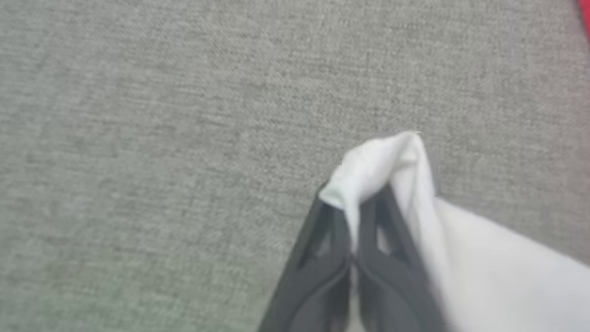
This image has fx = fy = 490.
(1) What is the depth value of pixel [478, 126] in mm?
Solution: 115 millimeters
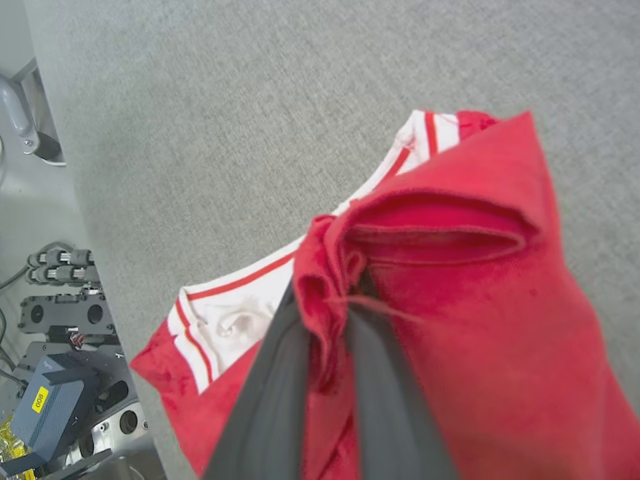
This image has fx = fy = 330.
(2) What is the depth value of pixel [158, 100] in mm?
Solution: 200 millimeters
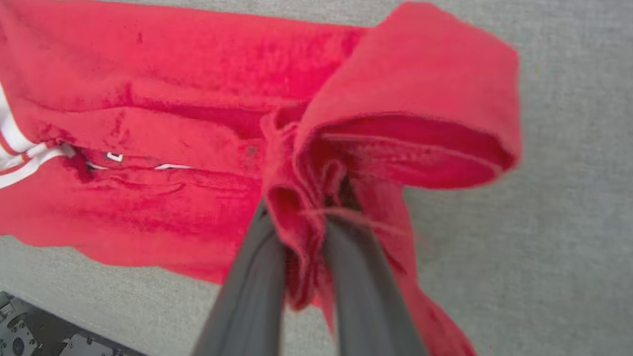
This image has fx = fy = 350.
(3) What is the depth value of pixel [530, 260] in mm?
Solution: 146 millimeters
